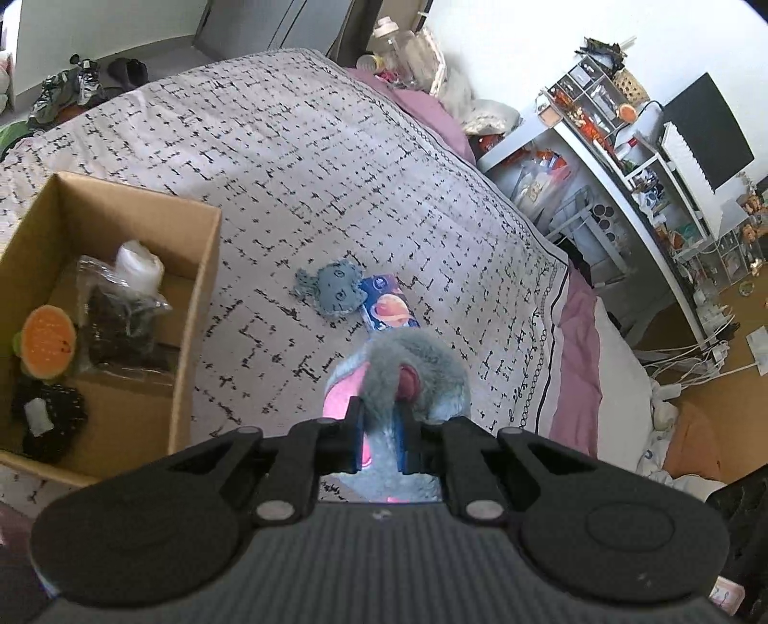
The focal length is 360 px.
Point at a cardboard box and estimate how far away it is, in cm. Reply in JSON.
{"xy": [137, 423], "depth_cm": 21.1}
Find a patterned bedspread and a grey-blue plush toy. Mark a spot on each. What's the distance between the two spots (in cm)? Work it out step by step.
Patterned bedspread: at (316, 170), depth: about 44.2 cm
Grey-blue plush toy: at (334, 291), depth: about 33.6 cm
Gap across the image: about 17.8 cm
Depth gap = 44.2 - 33.6 = 10.6 cm
Total distance = sqrt(gap across the image^2 + depth gap^2) = sqrt(17.8^2 + 10.6^2) = 20.7 cm
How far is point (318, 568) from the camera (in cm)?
4.5
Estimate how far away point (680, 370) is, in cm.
79.6
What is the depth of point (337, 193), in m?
0.432
